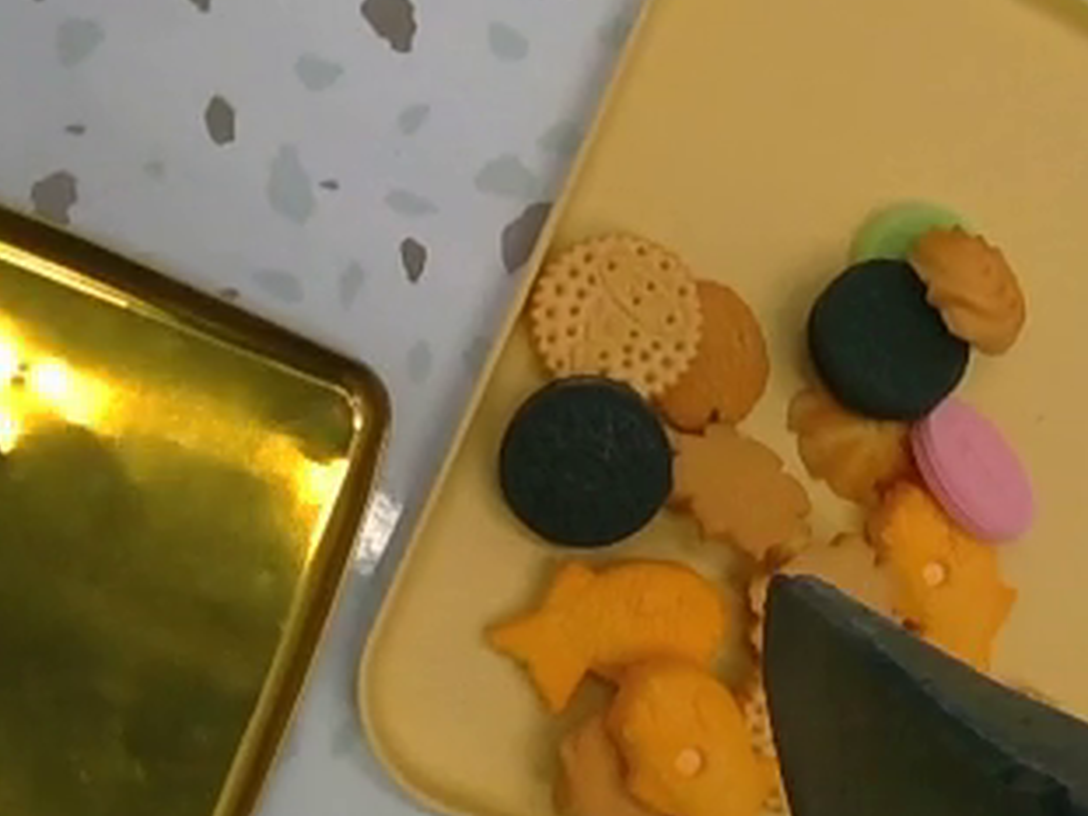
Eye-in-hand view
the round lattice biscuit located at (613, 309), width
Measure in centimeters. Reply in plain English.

A grasp on the round lattice biscuit located at (613, 309) requires a jaw opening of about 4.7 centimeters.

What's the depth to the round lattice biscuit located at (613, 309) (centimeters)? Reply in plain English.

From the viewpoint of this photo, the round lattice biscuit located at (613, 309) is 37.4 centimeters away.

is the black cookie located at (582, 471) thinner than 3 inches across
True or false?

true

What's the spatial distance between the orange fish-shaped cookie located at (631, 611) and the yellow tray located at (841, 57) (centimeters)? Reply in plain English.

The distance of the orange fish-shaped cookie located at (631, 611) from the yellow tray located at (841, 57) is about 18.7 centimeters.

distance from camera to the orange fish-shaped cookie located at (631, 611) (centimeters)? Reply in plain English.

The camera sees the orange fish-shaped cookie located at (631, 611) at a depth of 36.1 centimeters.

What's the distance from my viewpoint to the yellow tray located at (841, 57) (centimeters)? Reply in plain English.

Seen from the camera, the yellow tray located at (841, 57) lies at a depth of 42.1 centimeters.

